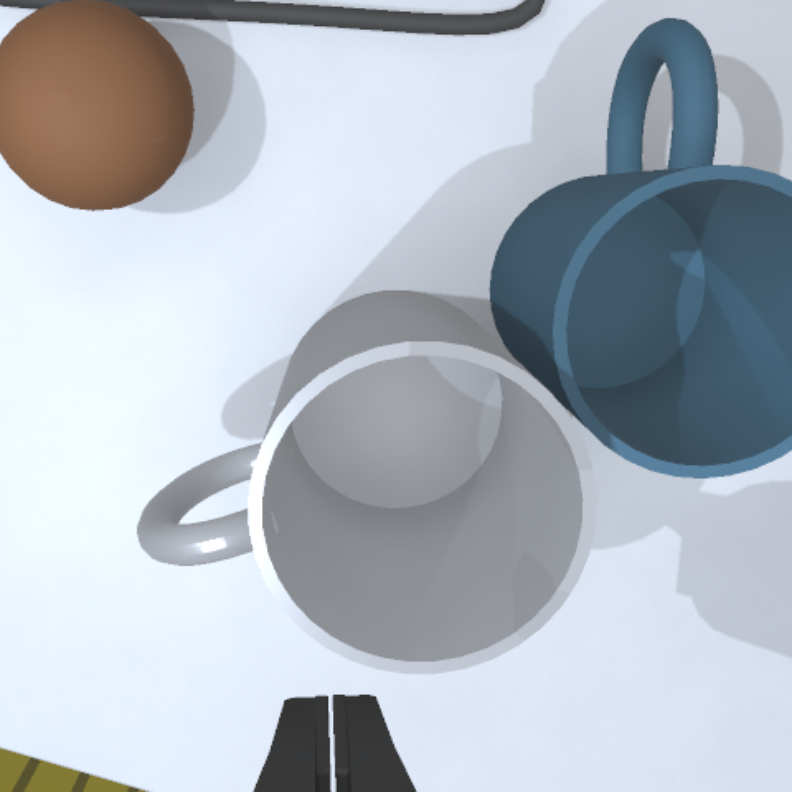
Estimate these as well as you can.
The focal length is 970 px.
To grasp the mug at pixel (x=683, y=287), the jaws have to slide right.
Relative to where the gripper currently aims, the ball lies 58mm to the left and 91mm up.
The lateral offset of the mug at pixel (x=400, y=490) from the gripper fingertips is 26mm to the right.
